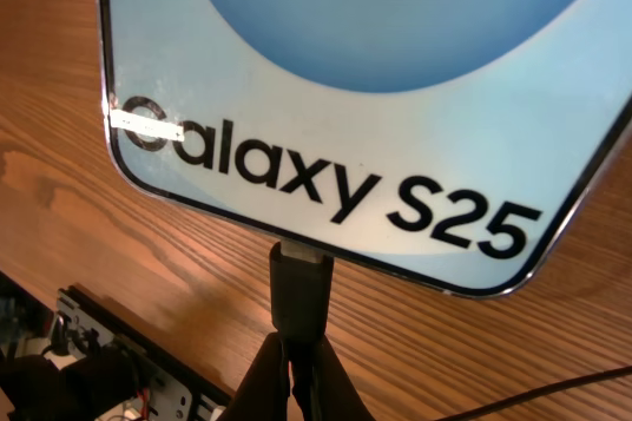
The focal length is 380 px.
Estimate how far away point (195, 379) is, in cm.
40.4
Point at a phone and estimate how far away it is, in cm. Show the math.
Pixel: (400, 133)
Edge pixels: (110, 147), (617, 147)
Size in pixels = 617 - 110 = 507 px
True size ≈ 6.9 cm
Distance from the camera = focal length · true size / size in pixels = 380 · 6.9 / 507 = 5.2 cm
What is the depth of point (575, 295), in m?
0.251
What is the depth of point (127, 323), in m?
0.460
